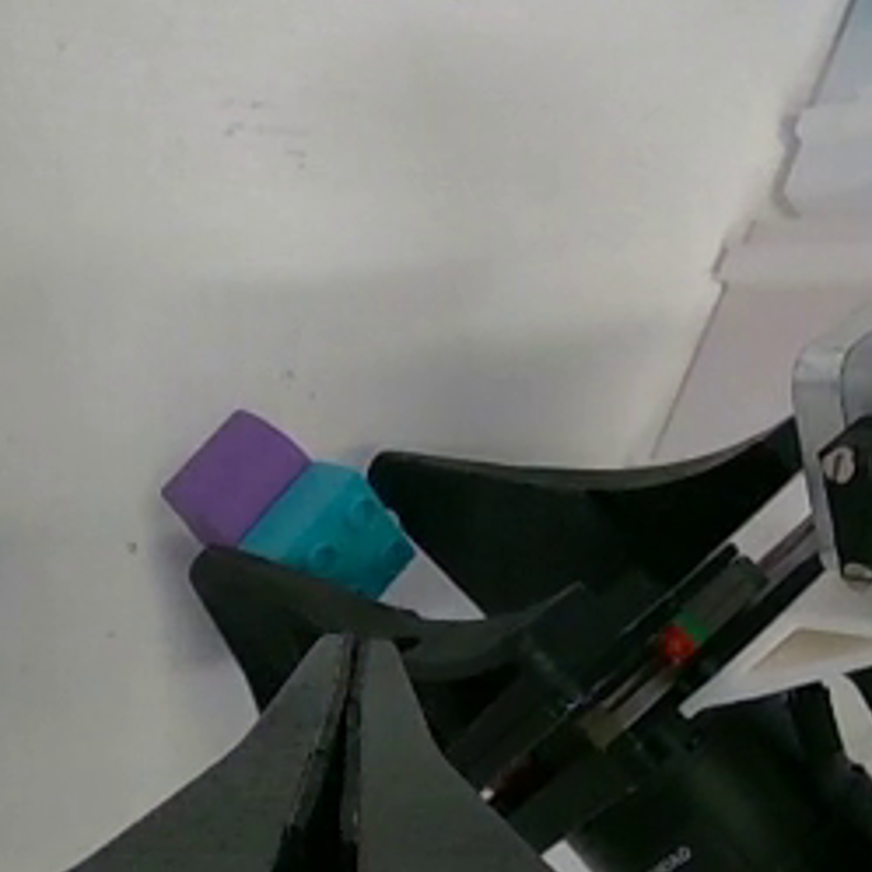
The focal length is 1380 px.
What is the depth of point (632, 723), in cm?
24.1
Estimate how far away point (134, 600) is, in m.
0.351
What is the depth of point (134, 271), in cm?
33.9
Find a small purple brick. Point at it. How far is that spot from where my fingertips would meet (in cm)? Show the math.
Where the fingertips would meet: at (353, 658), depth ≈ 14.9 cm
Small purple brick: at (246, 467), depth ≈ 34.5 cm
Ahead = object depth - fingertip depth = 34.5 - 14.9 = 19.6 cm
Right of the fingertips ≈ -3.5 cm
Down from the fingertips ≈ -2.5 cm
Distance = sqrt(ahead^2 + right^2 + down^2) = sqrt(19.6^2 + (-3.5)^2 + (-2.5)^2) = 20.1 cm
